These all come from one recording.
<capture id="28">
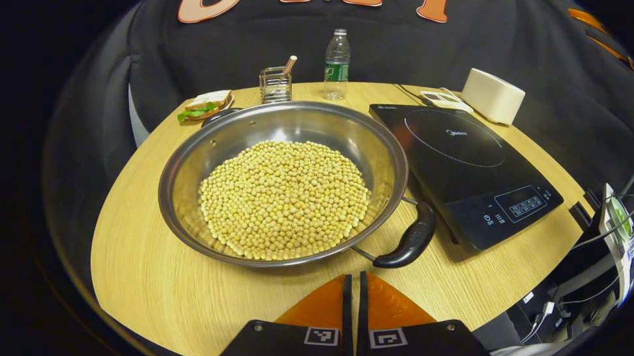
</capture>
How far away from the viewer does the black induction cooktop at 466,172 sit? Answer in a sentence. The black induction cooktop at 466,172 sits about 219 mm away.
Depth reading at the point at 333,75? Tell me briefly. Approximately 457 mm.
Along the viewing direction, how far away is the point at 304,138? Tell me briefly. About 304 mm.
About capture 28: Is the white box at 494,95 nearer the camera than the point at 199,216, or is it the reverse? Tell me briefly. Closer: the point at 199,216
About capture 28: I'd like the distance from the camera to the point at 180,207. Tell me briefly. Somewhere near 188 mm.
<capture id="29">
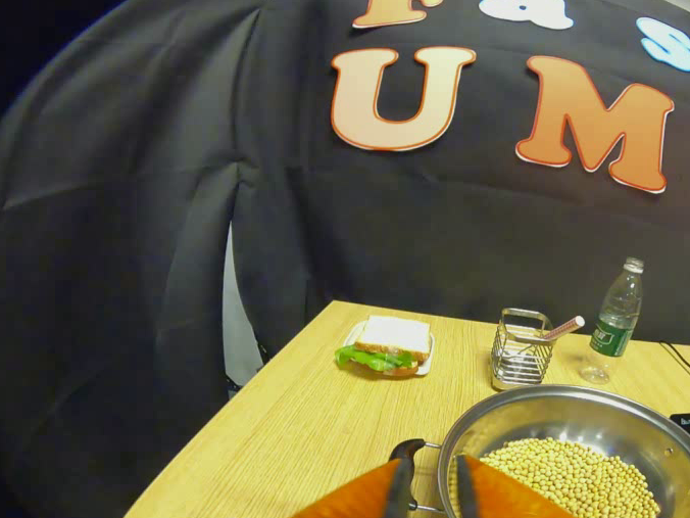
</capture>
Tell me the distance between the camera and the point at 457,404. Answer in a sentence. The depth is 356 mm.
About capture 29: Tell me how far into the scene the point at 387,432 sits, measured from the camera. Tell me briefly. 308 mm, roughly.
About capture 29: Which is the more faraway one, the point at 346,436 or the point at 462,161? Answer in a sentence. It would be the point at 462,161.
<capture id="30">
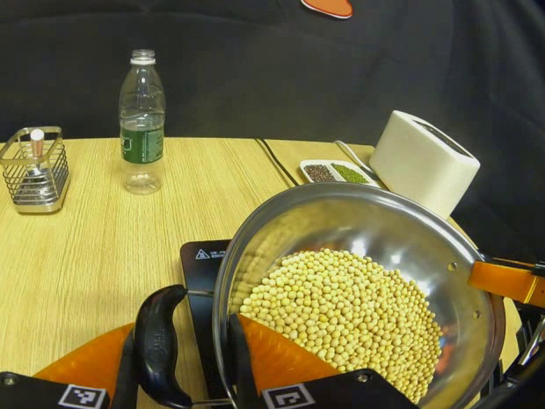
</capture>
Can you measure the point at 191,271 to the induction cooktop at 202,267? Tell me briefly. Around 11 mm, point to point.
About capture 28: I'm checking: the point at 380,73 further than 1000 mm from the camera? no
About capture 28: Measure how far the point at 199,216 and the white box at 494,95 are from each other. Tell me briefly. Around 731 mm, point to point.
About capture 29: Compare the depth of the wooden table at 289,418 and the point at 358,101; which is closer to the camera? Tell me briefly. The wooden table at 289,418.
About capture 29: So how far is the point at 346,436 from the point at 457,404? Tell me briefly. Best guess: 155 mm.
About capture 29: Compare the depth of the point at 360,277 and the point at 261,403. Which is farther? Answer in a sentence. The point at 360,277 is the more distant one.
